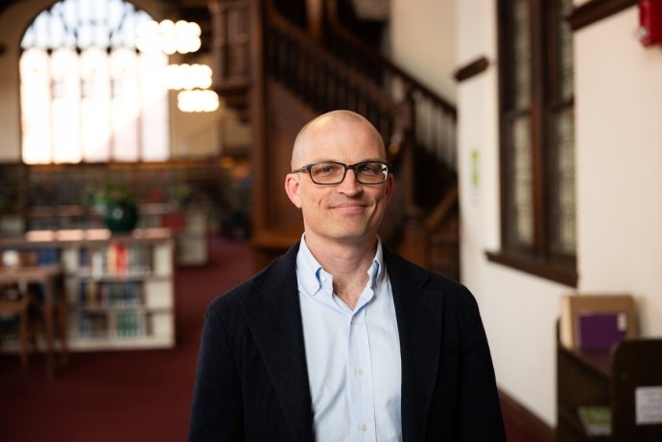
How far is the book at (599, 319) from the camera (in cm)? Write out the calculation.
Edge pixels: (560, 323), (638, 323)
True span ≈ 33.2 cm
Span in the image = 638 - 560 = 78 px
Focal length ≈ 820 px
Depth = focal length × true span / span in the image = 820 × 33.2 / 78 = 349.0 cm
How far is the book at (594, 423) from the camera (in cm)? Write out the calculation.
Edge pixels: (578, 414), (611, 414)
True span ≈ 14.2 cm
Span in the image = 611 - 578 = 33 px
Depth = focal length × true span / span in the image = 820 × 14.2 / 33 = 352.8 cm
